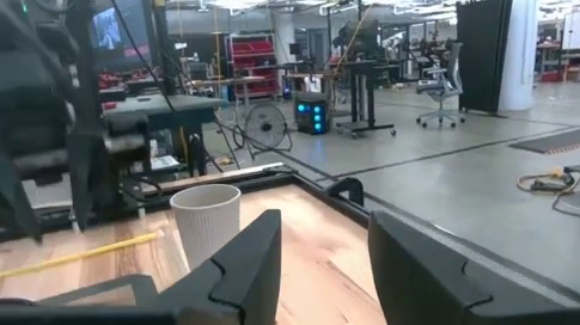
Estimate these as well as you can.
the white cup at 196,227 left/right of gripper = left
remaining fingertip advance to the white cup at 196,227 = 27.8cm
